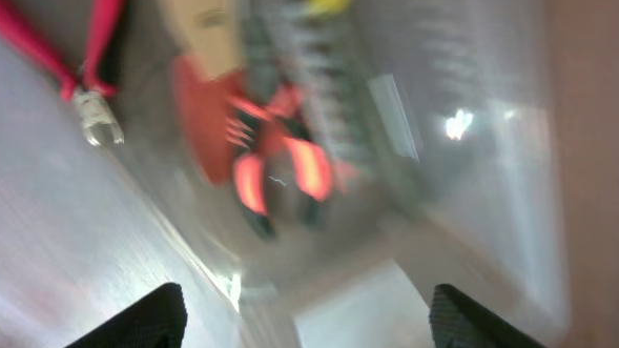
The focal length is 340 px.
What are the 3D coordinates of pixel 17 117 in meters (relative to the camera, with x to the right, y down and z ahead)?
(-0.154, -0.030, 0.176)

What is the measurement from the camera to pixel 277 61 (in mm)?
190

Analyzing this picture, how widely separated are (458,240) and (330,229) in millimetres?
110

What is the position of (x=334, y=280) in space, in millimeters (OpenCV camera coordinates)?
(19, 82, 262)

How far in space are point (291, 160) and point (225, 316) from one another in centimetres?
13.3

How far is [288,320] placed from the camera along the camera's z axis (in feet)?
0.88

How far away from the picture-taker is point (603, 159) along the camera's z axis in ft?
0.90

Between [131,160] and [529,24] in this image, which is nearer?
[131,160]

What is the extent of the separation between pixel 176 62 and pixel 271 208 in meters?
0.10

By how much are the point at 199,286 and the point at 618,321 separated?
0.44m

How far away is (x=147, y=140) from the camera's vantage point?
0.19 meters

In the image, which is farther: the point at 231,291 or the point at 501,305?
the point at 501,305

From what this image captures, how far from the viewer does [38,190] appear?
0.19 metres

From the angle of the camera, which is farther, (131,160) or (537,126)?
(537,126)

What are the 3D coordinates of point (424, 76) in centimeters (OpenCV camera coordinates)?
(7.2, -6.1, 21.4)

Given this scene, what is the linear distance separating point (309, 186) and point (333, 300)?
0.347 feet

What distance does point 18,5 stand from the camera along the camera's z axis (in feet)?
0.52

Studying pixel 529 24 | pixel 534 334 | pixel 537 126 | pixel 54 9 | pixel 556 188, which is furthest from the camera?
pixel 534 334

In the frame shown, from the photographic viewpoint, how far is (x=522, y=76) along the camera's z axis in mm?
230

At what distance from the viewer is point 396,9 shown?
7.68 inches

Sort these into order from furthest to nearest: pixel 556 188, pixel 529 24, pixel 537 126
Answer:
pixel 556 188 → pixel 537 126 → pixel 529 24

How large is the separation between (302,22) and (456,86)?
0.362 ft

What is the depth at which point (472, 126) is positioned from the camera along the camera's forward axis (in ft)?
0.77
